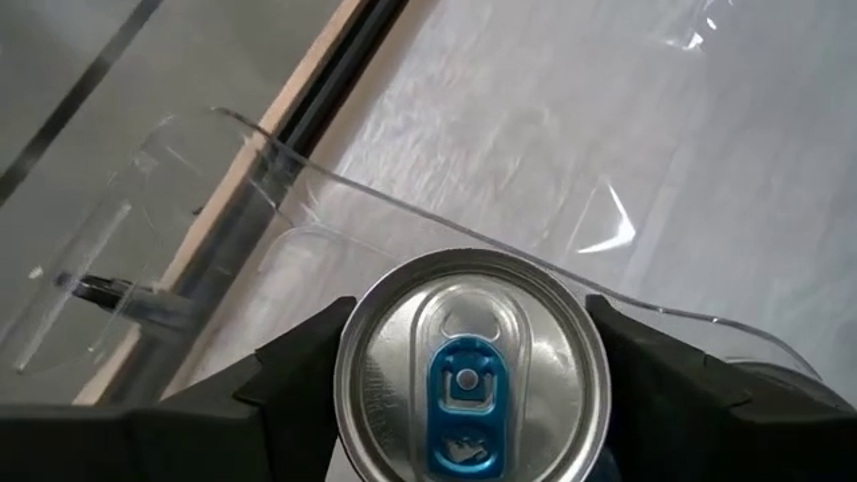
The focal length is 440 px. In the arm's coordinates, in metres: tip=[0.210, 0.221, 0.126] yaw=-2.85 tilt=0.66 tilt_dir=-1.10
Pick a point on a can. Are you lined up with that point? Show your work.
Can: pixel (472, 376)
Going straight down, the gripper lands at: (471, 321)
Gap right in the picture: about 0.001 m
Gap up in the picture: about -0.014 m
Picture right, in the arm's axes = (cos(yaw), sin(yaw)) = (cos(-2.85), sin(-2.85)) = (-0.958, -0.287)
Picture up, in the arm's axes = (-sin(yaw), cos(yaw)) = (0.287, -0.958)
Move = gap right * picture right + gap up * picture up = 0.001 * (-0.958, -0.287) + (-0.014) * (0.287, -0.958) = (-0.005, 0.013) m
New position = tip + move = (0.210, 0.221) + (-0.005, 0.013) = (0.205, 0.234) m
Length of the move = sqrt((-0.005)^2 + 0.013^2) = 0.014 m
Lined up (within 0.02 m)? 0.014 < 0.02, so yes
